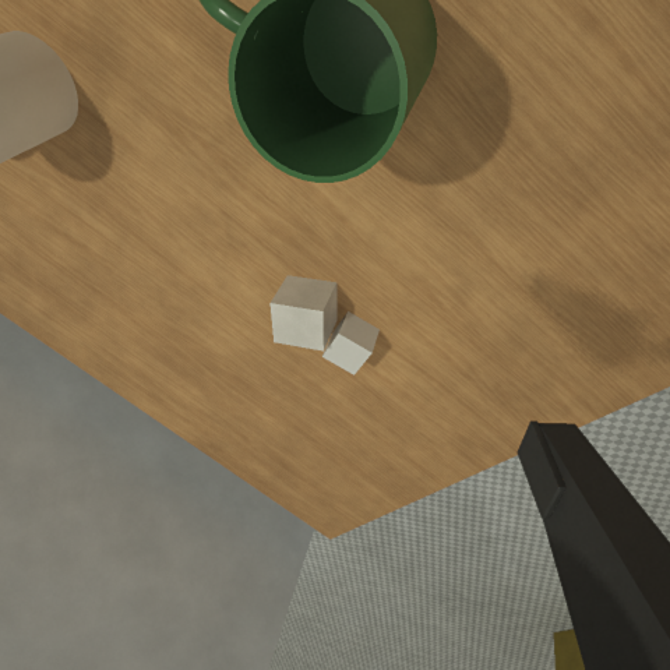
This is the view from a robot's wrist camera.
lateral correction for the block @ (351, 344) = right
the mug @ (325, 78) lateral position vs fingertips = right: 0.021 m
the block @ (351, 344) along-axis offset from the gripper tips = 0.236 m
